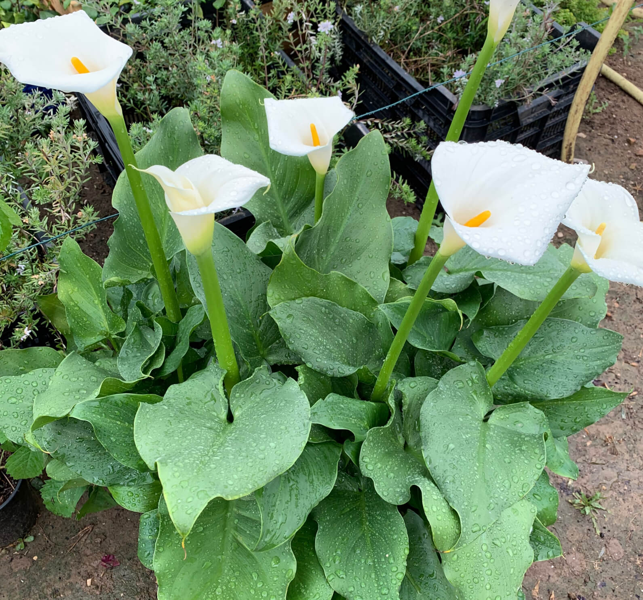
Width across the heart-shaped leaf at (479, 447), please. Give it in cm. 12.6 centimeters
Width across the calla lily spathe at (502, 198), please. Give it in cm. 11.8 centimeters
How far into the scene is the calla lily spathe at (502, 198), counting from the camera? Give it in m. 0.771 meters
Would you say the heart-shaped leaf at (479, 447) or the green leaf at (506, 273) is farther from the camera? The green leaf
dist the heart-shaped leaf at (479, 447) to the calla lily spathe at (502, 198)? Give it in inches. 11.1 inches
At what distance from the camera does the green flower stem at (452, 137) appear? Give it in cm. 97.2 centimeters
